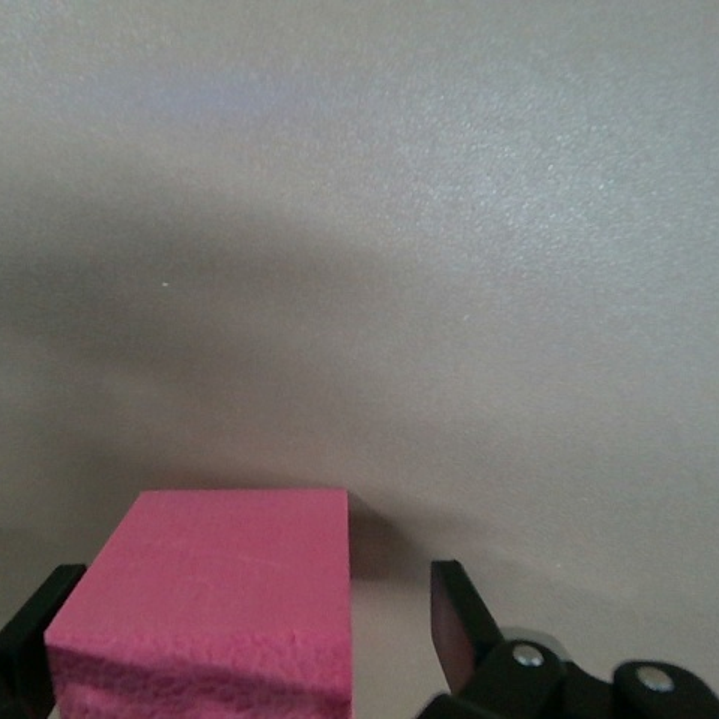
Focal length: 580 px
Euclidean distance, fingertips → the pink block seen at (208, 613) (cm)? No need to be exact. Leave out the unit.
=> 6
